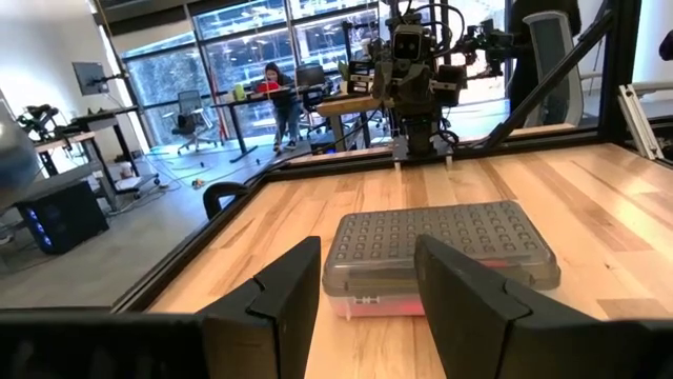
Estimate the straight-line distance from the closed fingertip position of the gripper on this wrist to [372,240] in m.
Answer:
0.244

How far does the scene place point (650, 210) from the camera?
42.6 centimetres

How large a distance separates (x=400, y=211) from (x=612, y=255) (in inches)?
8.98

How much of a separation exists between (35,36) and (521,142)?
4.903 m

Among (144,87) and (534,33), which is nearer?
(534,33)

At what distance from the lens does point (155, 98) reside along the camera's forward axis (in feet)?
15.403

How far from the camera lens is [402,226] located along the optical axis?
1.200ft

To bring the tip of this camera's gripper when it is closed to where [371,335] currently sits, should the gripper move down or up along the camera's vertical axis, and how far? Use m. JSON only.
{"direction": "down", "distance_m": 0.112}

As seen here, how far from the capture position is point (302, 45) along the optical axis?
165.13 inches

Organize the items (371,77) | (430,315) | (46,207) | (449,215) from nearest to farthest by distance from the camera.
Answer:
(430,315)
(449,215)
(371,77)
(46,207)

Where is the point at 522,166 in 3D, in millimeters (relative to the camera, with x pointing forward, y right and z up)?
(627, 338, 49)

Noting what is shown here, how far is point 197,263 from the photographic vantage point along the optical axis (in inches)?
19.45

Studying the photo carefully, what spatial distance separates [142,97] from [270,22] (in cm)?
209.9

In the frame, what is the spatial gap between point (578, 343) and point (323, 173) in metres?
0.739

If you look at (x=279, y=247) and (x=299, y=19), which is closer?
(x=279, y=247)

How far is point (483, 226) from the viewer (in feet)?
1.115

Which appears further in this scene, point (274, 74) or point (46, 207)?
point (274, 74)

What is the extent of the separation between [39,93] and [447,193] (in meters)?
4.585

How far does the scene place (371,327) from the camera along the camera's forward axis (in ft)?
1.062

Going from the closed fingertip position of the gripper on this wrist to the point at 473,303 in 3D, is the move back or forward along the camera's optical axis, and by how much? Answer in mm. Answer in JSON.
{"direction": "back", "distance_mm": 40}

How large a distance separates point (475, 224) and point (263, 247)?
0.989 feet

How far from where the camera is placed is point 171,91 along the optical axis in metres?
4.638

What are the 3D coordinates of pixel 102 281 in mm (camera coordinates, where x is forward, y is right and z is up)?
(2166, -1520, -565)

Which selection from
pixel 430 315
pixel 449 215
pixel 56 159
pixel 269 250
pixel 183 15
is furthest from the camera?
pixel 183 15

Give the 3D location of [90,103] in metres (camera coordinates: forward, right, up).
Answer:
(3.687, -2.715, 0.982)

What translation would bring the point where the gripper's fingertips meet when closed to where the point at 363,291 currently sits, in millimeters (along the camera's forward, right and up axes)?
(205, 12, -71)

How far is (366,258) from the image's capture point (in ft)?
1.059
